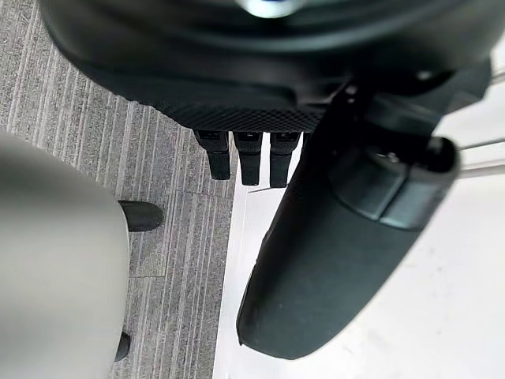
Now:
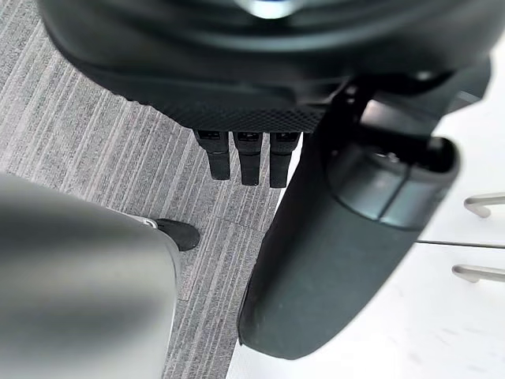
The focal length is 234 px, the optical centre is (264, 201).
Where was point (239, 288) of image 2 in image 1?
[214, 255]
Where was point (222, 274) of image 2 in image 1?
[195, 245]
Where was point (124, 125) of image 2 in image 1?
[50, 107]
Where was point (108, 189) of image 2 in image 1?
hidden
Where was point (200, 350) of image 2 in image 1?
[187, 319]
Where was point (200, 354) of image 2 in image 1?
[188, 322]
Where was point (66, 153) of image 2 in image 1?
out of view
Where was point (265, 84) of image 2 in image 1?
on the gripper
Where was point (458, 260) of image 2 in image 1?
hidden
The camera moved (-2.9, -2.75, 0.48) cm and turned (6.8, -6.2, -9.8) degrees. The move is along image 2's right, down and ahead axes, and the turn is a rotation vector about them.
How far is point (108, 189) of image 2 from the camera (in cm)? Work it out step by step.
Match in image 1: hidden, so can't triangulate
Depth ≈ 50.9 cm
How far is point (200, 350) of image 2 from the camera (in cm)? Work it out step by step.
Match in image 1: (187, 319)
Lens distortion: small
With the camera's turn undone = (187, 319) rotated by (-6.8, 6.2, 9.8) degrees = (188, 338)
Parallax in x = 188 - 200 = -12 px
Pixels from centre = 188 - 264 = -76 px
Depth = (focal length · move right - pixels from centre · move ahead) / parallax = (234 · (-2.9) - (-76) · 0.48) / (-12) = (-678.6 - (-36.48)) / (-12) = -642.12 / (-12) = 53.5 cm
